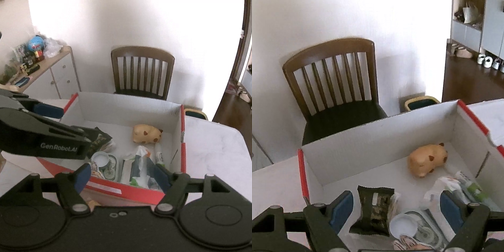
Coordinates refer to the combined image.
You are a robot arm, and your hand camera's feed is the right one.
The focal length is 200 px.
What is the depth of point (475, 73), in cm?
207.4
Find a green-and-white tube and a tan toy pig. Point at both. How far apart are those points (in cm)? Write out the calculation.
Green-and-white tube: pixel (471, 186), depth ≈ 31.4 cm
Tan toy pig: pixel (427, 161), depth ≈ 32.4 cm
Difference in the image plane ≈ 8.8 cm
Depth difference = 32.4 - 31.4 = 1.0 cm
Distance = √(difference in the image plane² + depth difference²) = √(8.8² + 1.0²) = 8.9 cm
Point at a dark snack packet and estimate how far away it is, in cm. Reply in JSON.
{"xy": [373, 210], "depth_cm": 26.7}
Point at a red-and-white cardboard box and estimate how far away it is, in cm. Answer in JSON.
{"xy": [473, 118], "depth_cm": 30.1}
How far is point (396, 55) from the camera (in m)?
1.030
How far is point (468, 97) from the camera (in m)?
1.774
